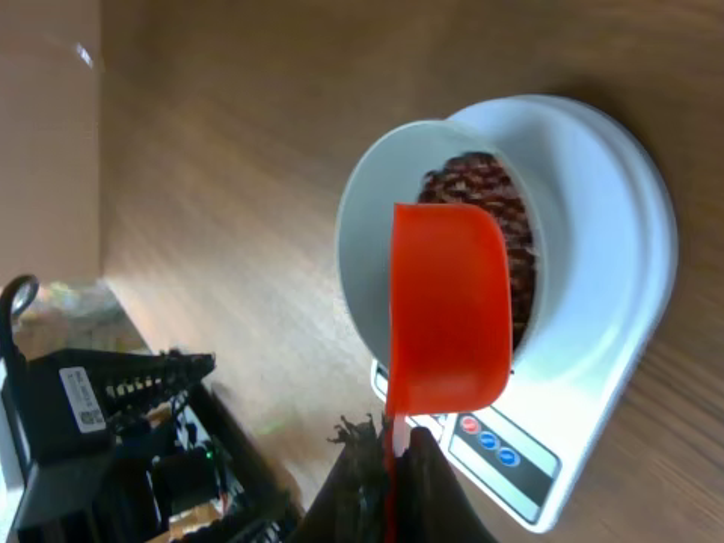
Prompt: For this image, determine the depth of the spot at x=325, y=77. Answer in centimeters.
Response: 38.5

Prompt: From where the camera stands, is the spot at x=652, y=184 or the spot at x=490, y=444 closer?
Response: spot at x=652, y=184

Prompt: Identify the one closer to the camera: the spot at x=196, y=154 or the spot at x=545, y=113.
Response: spot at x=545, y=113

